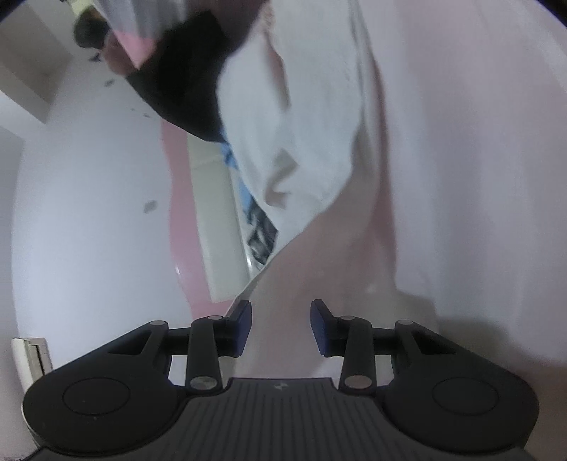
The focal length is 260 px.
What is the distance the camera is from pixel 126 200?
129.8 centimetres

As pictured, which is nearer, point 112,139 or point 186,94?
point 186,94

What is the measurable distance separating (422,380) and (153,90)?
545mm

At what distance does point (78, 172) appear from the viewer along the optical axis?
4.402 ft

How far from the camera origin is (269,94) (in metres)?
0.243

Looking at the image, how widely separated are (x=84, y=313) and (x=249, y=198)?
1432mm

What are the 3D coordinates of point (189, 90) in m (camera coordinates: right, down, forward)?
(-0.172, -0.285, 0.408)

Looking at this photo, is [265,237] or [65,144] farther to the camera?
[65,144]

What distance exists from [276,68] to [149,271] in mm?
1277

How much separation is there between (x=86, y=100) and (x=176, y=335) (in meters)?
2.353

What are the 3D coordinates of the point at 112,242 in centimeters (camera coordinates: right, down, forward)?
(-95.9, -1.3, 127.7)

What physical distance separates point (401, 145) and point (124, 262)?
147.9 centimetres

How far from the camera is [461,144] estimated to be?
7.7 centimetres

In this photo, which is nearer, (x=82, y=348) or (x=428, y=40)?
(x=428, y=40)

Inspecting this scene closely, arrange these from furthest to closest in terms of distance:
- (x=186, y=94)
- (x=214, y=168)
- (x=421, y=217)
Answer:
(x=214, y=168) → (x=186, y=94) → (x=421, y=217)

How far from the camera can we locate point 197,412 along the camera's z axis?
4.6 cm

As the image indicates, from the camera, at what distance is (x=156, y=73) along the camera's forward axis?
35.8cm

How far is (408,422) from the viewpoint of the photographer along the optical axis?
4.1 centimetres

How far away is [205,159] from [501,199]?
129.9 cm

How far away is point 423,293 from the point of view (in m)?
0.113

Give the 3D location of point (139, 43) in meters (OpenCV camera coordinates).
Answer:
(-0.244, -0.346, 0.304)

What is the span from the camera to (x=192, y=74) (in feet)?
1.225

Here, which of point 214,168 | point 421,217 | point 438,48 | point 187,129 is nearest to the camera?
point 438,48
